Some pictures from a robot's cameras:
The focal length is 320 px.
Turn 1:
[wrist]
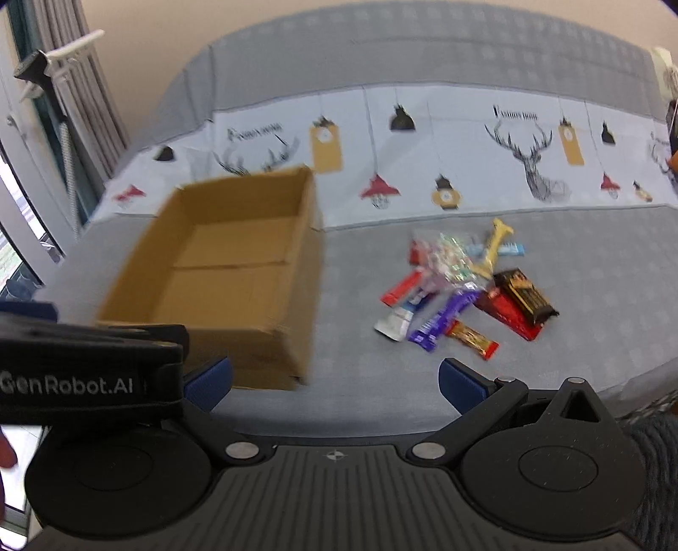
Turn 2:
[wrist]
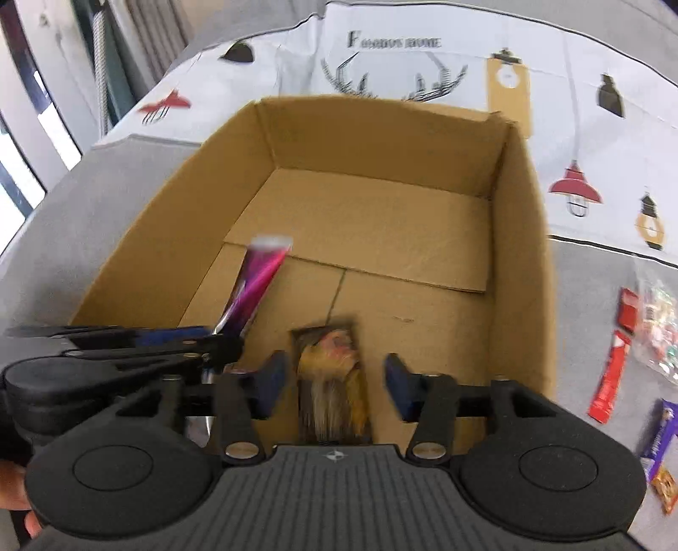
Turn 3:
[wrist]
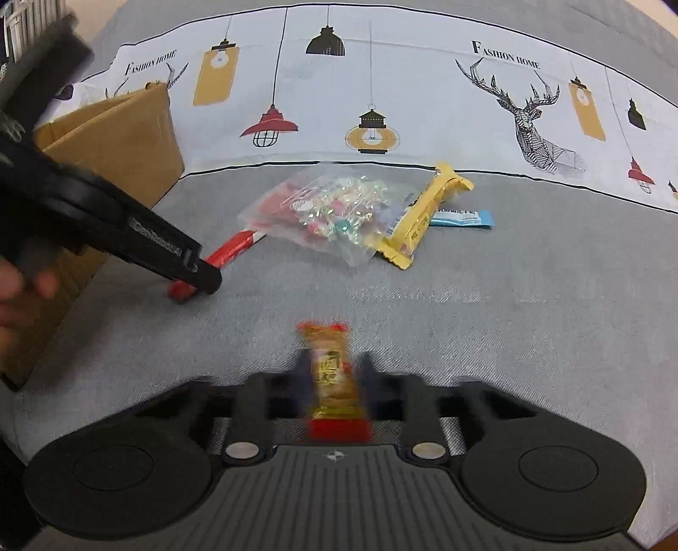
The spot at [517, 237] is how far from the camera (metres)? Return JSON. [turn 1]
{"result_m": 0.521}
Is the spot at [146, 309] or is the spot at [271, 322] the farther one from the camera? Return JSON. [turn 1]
{"result": "spot at [146, 309]"}
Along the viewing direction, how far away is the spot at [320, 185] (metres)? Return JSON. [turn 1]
{"result_m": 0.628}
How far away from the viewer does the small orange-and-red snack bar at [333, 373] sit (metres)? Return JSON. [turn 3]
{"result_m": 0.133}
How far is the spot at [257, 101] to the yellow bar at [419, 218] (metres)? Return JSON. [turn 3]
{"result_m": 0.306}
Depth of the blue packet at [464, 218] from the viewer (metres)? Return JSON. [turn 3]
{"result_m": 0.263}
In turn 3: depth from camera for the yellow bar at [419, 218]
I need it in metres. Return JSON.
{"result_m": 0.230}
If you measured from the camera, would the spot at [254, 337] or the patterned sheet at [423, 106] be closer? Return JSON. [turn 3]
{"result": "spot at [254, 337]"}
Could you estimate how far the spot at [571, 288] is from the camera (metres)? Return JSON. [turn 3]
{"result_m": 0.201}
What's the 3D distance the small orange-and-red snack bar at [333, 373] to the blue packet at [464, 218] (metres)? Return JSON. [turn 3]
{"result_m": 0.199}
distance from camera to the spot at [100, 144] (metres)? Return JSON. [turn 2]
{"result_m": 0.260}
